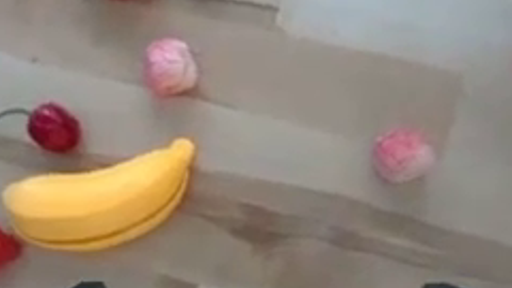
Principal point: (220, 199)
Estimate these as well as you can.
**Question:** Estimate the offset from the camera to the yellow banana in mm, expressed along x right, y down, z forward.
**Answer:** (-54, 1, 321)

